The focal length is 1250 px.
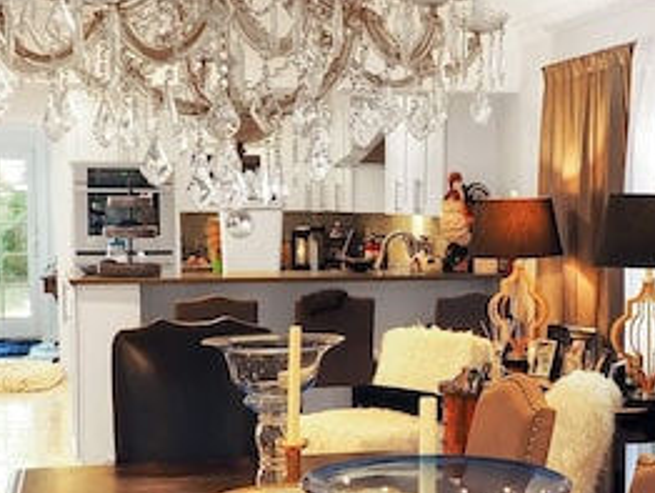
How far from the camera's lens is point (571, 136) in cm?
636

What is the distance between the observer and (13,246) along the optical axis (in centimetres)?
1433

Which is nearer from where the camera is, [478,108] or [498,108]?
[478,108]

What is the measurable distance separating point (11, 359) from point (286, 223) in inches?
180

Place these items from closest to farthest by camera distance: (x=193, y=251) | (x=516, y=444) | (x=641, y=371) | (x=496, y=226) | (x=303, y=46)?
(x=303, y=46) → (x=516, y=444) → (x=641, y=371) → (x=496, y=226) → (x=193, y=251)

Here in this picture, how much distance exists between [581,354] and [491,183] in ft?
8.60

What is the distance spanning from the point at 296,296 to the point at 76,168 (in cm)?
250

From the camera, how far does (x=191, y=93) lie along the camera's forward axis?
2.63m

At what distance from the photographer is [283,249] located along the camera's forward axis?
876cm

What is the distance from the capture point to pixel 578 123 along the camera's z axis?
6.27 metres

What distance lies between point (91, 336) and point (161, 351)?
2.76m

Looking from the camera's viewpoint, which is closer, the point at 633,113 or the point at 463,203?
the point at 633,113

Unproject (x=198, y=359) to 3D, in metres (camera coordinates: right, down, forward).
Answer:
(-0.39, 0.35, 3.88)

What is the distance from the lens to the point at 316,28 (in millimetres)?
2438

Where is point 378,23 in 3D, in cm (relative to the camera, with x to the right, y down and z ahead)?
(11, -44, 255)

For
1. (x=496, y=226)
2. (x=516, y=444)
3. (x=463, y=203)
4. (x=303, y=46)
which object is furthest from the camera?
(x=463, y=203)

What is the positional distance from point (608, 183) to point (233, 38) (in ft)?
12.2

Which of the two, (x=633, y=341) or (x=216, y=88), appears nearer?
(x=216, y=88)

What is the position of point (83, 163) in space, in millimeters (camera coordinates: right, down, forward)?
(-1687, -567, 9063)

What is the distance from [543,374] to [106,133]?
2.89m

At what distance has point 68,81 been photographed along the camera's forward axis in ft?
9.13

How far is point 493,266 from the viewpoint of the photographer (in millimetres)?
7344

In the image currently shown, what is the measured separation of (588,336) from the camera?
5.34 m
